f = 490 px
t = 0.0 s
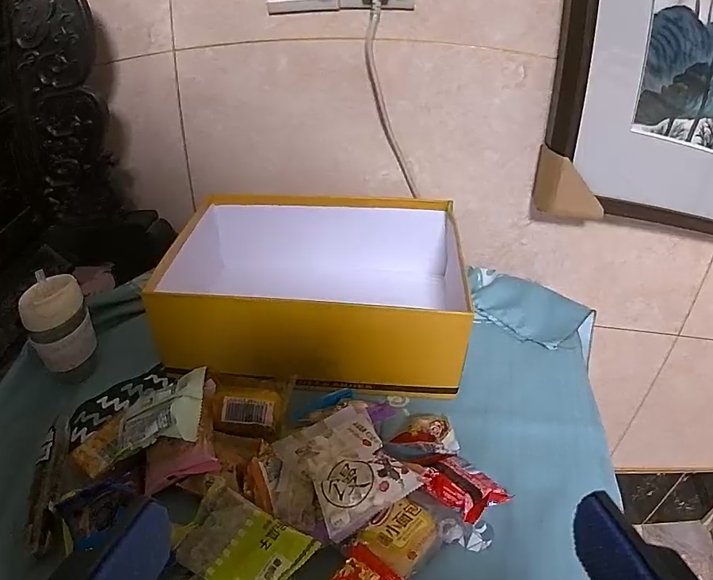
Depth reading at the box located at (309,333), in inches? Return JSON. {"answer_in": 18.0}
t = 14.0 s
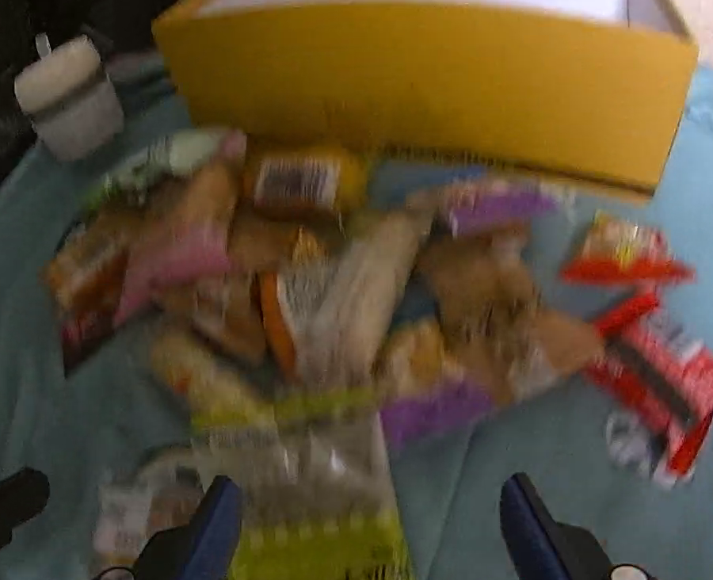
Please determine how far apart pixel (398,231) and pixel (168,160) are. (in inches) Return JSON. {"answer_in": 5.5}
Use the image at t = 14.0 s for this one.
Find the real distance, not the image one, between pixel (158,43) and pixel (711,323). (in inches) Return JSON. {"answer_in": 14.7}
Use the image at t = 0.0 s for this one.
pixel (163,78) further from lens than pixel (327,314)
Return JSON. {"answer": true}
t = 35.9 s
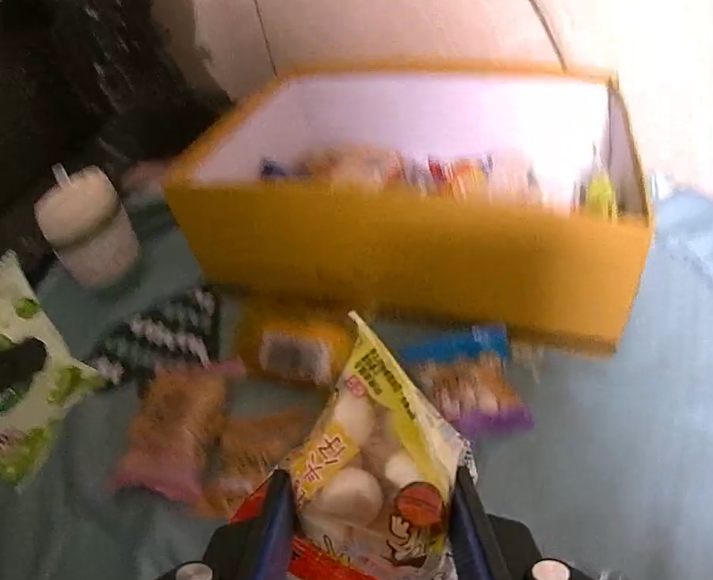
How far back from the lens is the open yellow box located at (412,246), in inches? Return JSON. {"answer_in": 11.5}
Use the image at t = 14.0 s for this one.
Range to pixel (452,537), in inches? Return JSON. {"answer_in": 6.8}
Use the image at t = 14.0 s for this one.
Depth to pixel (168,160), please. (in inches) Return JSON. {"answer_in": 10.3}
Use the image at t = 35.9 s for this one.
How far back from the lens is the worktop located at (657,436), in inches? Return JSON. {"answer_in": 9.8}
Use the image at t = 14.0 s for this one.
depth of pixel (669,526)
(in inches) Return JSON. {"answer_in": 6.1}
